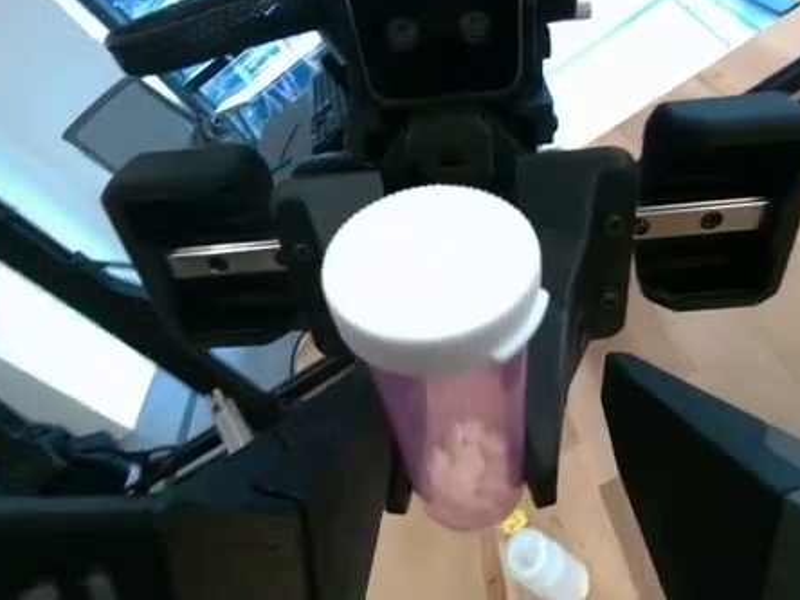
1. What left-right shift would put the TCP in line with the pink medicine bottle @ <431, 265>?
0.5 inches left.
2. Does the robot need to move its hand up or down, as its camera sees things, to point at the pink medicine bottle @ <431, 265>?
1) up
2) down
1
